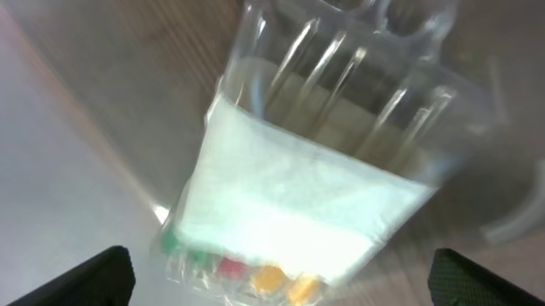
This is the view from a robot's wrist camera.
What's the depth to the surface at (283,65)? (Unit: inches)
About 4.5 in.
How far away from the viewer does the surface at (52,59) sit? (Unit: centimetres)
About 12.2 cm.
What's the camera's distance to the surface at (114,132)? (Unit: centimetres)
About 13.4 cm.
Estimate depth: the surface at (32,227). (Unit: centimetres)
About 16.4 cm.
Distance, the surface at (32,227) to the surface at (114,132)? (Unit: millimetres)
About 76 mm.
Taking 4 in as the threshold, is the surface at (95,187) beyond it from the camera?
Yes.
